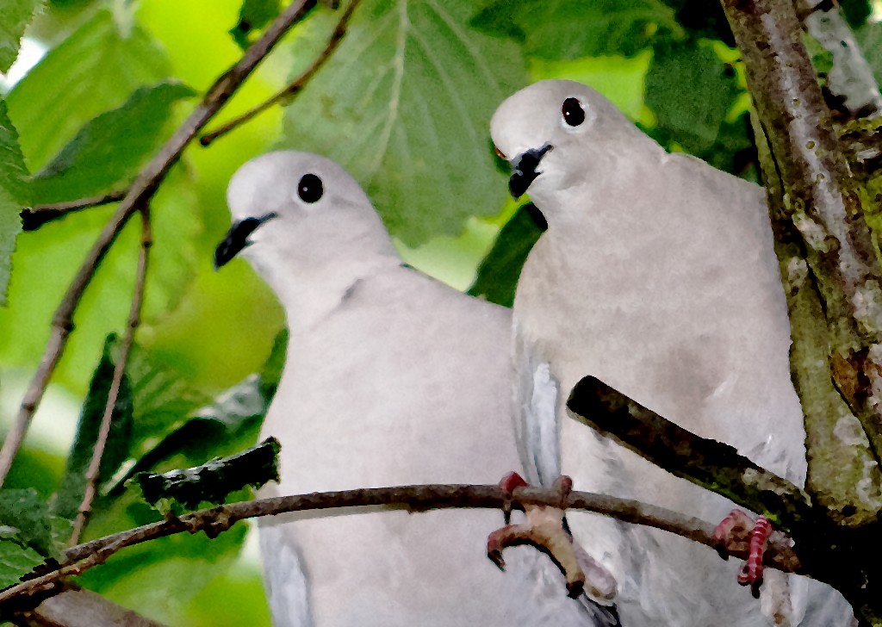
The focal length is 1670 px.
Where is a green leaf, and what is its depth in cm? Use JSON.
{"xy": [90, 434], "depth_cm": 45.0}
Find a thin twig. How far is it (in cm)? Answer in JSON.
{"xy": [115, 381], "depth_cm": 43.9}
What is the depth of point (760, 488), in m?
0.33
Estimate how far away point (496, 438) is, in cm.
42.8
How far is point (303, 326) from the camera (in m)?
0.44
